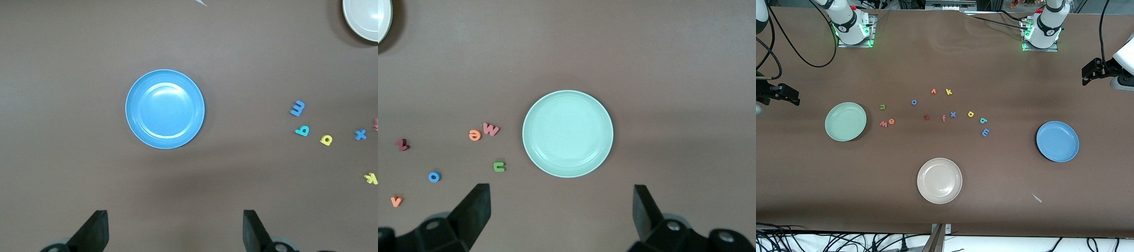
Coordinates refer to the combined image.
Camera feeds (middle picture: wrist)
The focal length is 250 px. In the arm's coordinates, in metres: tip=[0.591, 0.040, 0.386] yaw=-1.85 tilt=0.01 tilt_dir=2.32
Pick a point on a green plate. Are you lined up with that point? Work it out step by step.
Green plate: pixel (568, 132)
Going straight down, the gripper lands at: (575, 106)
Gap right in the picture ≈ -0.015 m
Gap up in the picture ≈ -0.063 m
Picture right, in the arm's axes = (cos(yaw), sin(yaw)) = (cos(-1.85), sin(-1.85)) = (-0.276, -0.961)
Picture up, in the arm's axes = (-sin(yaw), cos(yaw)) = (0.961, -0.276)
Move = gap right · picture right + gap up · picture up = -0.015 · (-0.276, -0.961) + (-0.063) · (0.961, -0.276) = (-0.056, 0.032) m
New position = tip + move = (0.591, 0.040) + (-0.056, 0.032) = (0.535, 0.072) m
Length of the move = √((-0.056)² + 0.032²) = 0.064 m
Lined up (within 0.02 m)? 0.064 ≥ 0.02, so no
